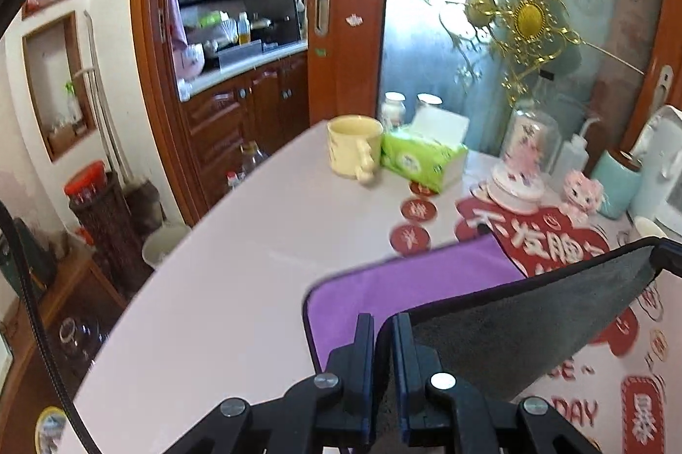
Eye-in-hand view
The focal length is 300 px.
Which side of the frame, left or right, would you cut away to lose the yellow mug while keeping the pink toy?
left
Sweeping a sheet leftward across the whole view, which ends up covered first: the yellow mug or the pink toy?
the pink toy
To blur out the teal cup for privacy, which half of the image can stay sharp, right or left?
left
